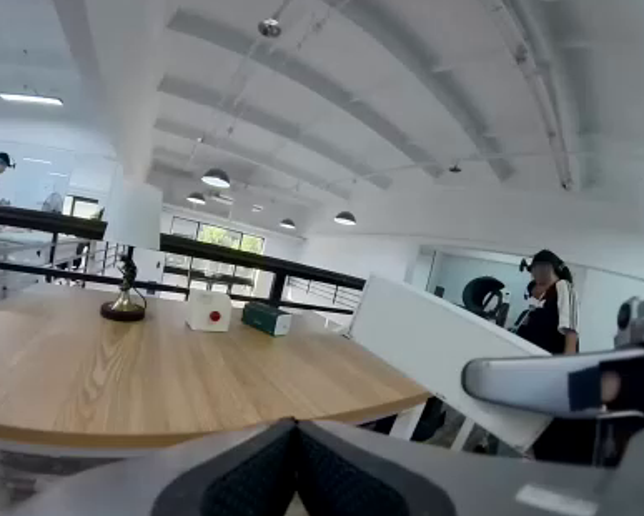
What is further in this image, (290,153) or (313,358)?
(290,153)

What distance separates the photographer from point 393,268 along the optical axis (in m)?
6.298

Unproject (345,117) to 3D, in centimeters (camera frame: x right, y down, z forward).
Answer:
(44.4, -245.5, 423.4)

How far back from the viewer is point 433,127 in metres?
3.938

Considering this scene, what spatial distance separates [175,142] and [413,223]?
571.0 centimetres

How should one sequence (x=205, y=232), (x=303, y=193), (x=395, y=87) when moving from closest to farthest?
1. (x=395, y=87)
2. (x=205, y=232)
3. (x=303, y=193)

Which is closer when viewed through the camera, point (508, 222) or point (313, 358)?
point (313, 358)

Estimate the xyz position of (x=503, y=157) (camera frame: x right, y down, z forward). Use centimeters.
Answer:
(314.9, -180.5, 392.4)

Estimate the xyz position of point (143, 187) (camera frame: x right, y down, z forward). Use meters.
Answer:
(-0.468, -0.206, 0.574)

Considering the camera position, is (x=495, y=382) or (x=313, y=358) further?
(x=313, y=358)

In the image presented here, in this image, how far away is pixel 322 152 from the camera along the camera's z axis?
5.205 metres

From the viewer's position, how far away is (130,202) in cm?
55.4

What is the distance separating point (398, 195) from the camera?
6.074 meters

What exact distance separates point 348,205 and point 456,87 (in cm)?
411.1

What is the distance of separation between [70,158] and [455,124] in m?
7.111

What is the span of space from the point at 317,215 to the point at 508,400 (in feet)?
23.509

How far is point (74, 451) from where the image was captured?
0.542 ft

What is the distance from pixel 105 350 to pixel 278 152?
5759mm

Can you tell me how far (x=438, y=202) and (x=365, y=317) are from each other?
6.079 metres

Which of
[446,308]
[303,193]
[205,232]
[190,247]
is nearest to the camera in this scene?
[446,308]

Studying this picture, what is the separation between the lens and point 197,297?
2.221 ft

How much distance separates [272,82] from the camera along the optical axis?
11.830ft

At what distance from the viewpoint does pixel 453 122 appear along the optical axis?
11.913 ft
